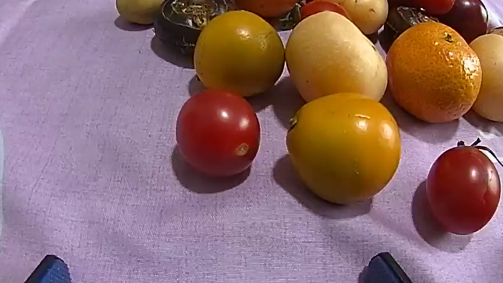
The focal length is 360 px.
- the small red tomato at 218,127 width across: 2.8cm
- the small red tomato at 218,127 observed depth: 11.6cm
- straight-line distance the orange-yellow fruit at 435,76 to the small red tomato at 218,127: 9.3cm
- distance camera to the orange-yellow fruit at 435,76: 12.8cm
